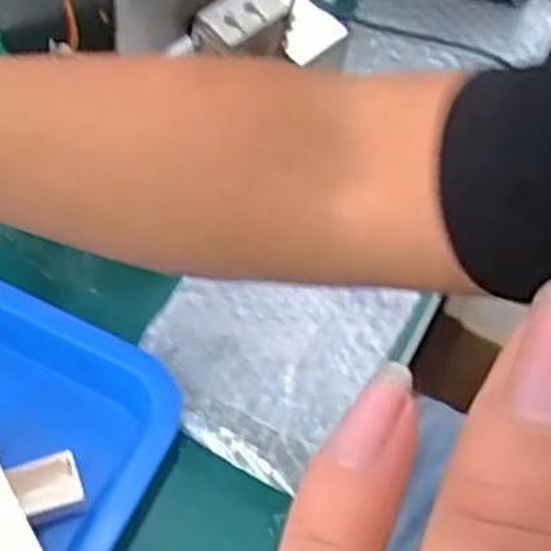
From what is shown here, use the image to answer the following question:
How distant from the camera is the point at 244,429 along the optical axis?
43.1 cm

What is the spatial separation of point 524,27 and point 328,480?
541 millimetres

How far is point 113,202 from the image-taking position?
31.4 centimetres

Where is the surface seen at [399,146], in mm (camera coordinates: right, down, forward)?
(42, -44, 298)

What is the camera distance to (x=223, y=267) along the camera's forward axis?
1.110 feet

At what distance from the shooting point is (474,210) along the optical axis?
0.285 metres

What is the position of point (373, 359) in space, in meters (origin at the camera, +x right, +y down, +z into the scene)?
(0.053, 0.048, 0.454)

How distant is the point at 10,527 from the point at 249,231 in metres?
0.169

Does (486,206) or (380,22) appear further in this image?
(380,22)

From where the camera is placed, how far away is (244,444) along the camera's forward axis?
426mm

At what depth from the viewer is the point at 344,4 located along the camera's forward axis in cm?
57.5

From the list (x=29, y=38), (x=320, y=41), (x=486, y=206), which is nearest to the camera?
(x=486, y=206)

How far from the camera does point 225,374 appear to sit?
442 mm

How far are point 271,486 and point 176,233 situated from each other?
0.546ft

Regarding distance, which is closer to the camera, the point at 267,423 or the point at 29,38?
the point at 267,423

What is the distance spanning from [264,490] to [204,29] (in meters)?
0.245

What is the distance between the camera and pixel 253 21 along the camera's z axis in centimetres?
44.0

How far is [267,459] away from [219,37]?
22.3 cm

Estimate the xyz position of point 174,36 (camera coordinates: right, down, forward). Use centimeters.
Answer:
(-5.7, -13.0, 45.6)

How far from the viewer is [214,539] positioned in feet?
1.319

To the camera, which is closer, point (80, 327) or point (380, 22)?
point (80, 327)

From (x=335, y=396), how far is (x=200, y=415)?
0.075m

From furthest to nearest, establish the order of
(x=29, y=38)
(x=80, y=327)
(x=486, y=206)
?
(x=29, y=38)
(x=80, y=327)
(x=486, y=206)
